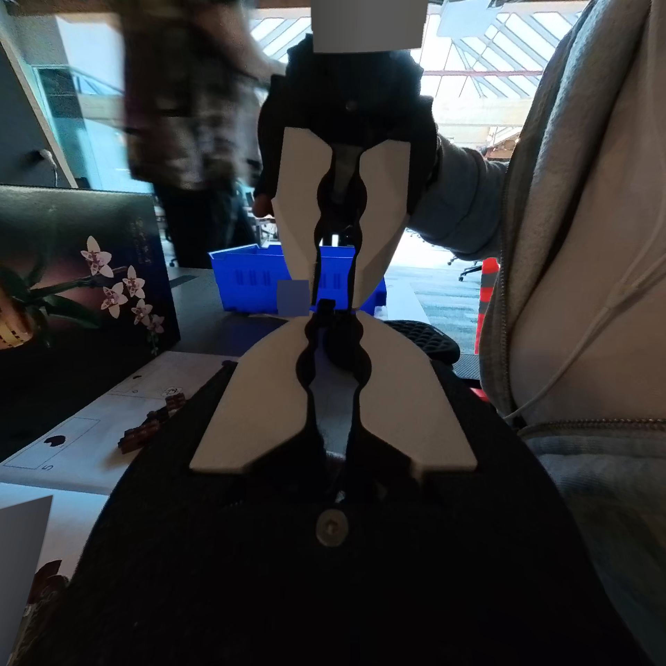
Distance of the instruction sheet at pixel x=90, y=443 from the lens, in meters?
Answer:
0.228 meters
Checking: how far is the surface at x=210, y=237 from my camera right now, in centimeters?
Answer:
117.6 centimeters
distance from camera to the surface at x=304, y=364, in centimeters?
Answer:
9.6 centimeters
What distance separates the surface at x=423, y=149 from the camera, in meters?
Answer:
0.145 meters
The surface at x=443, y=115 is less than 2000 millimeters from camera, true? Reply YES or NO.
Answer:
NO
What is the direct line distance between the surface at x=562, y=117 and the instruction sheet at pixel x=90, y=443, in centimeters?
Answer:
39.3 centimeters
